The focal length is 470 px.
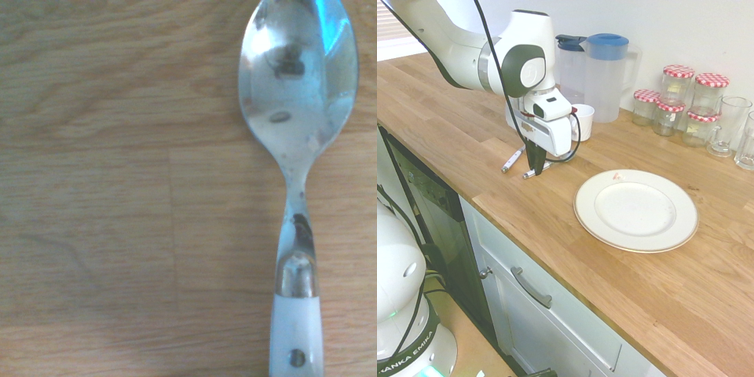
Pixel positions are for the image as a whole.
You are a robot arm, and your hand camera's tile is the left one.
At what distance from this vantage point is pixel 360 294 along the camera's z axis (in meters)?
0.15

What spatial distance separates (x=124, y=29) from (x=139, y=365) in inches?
4.19

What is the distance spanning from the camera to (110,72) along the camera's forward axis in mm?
153

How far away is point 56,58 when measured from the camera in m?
0.15

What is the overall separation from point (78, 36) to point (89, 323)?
9.1 centimetres

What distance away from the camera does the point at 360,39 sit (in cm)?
15.2

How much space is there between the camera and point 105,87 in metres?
0.15

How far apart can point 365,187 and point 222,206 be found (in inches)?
1.80

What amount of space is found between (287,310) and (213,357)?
0.03m

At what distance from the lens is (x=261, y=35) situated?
0.14 m

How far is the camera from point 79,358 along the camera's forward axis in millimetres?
150

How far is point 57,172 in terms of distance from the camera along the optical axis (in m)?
0.15

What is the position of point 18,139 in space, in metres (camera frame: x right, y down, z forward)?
(-0.054, -0.016, 0.152)

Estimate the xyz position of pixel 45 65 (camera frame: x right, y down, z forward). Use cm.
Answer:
(-4.5, -3.9, 15.3)

